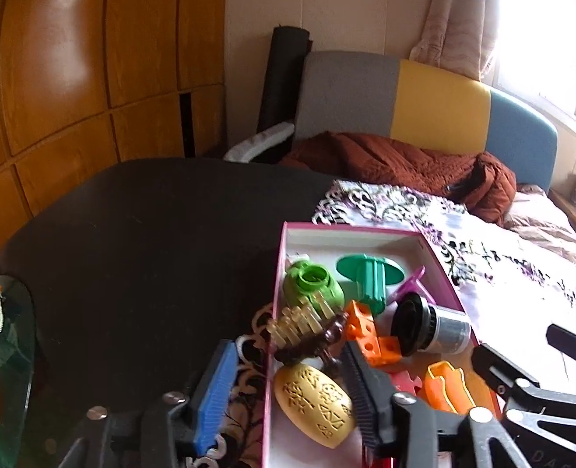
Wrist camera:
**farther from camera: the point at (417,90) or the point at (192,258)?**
The point at (417,90).

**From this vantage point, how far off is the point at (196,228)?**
Approximately 0.386m.

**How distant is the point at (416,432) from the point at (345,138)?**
Approximately 0.890m.

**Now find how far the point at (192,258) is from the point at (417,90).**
Approximately 0.983m.

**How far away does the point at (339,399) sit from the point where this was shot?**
Approximately 0.157m.

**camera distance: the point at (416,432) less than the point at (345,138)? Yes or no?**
Yes.

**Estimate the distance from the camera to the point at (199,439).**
Approximately 0.055m.

